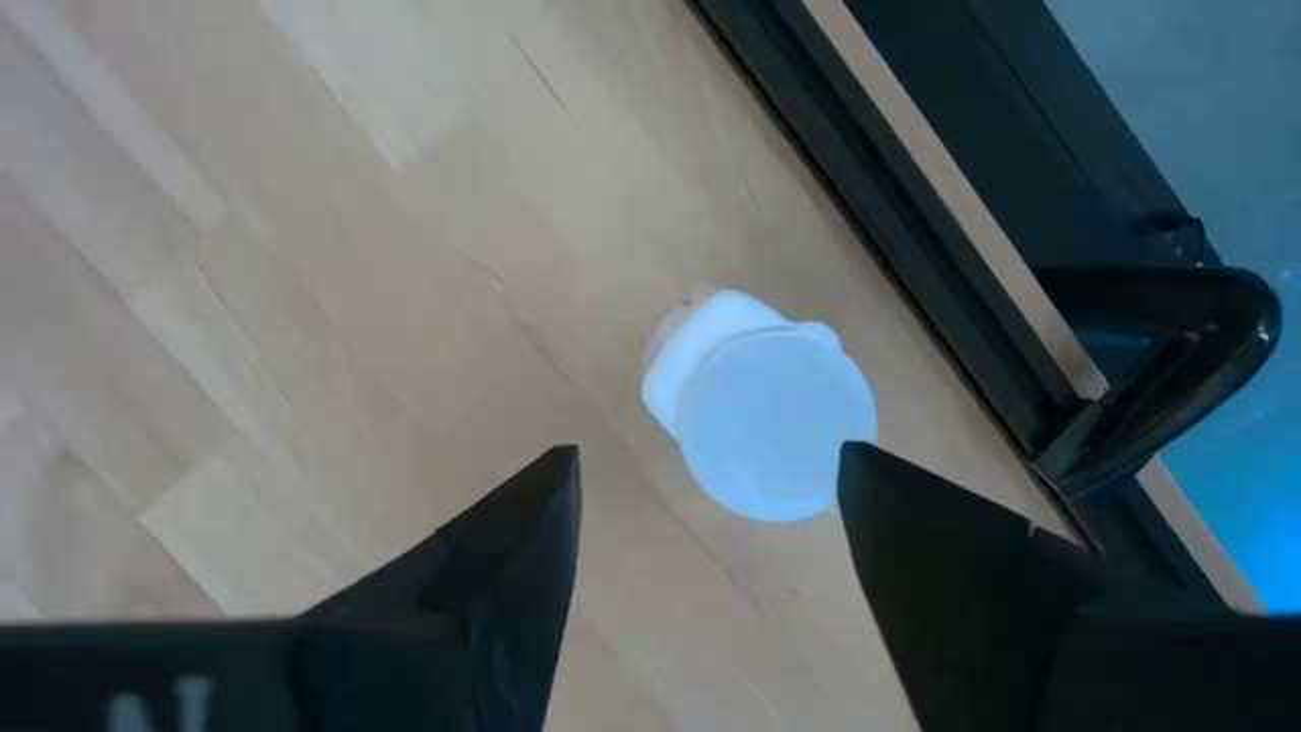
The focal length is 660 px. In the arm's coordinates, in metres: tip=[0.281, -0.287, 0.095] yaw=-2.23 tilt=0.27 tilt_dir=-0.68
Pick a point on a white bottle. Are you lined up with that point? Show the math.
White bottle: pixel (757, 393)
Where the gripper would land: (704, 447)
Gap right in the picture ≈ 0.010 m
Gap up in the picture ≈ 0.012 m
Picture right, in the arm's axes = (cos(yaw), sin(yaw)) = (cos(-2.23), sin(-2.23)) = (-0.612, -0.790)
Picture up, in the arm's axes = (-sin(yaw), cos(yaw)) = (0.790, -0.612)
Move = gap right × picture right + gap up × picture up = 0.010 × (-0.612, -0.790) + 0.012 × (0.790, -0.612) = (0.003, -0.015) m
New position = tip + move = (0.281, -0.287) + (0.003, -0.015) = (0.284, -0.302) m
Length of the move = √(0.003² + (-0.015)²) = 0.015 m
Lined up (within 0.02 m)? 0.015 < 0.02, so yes
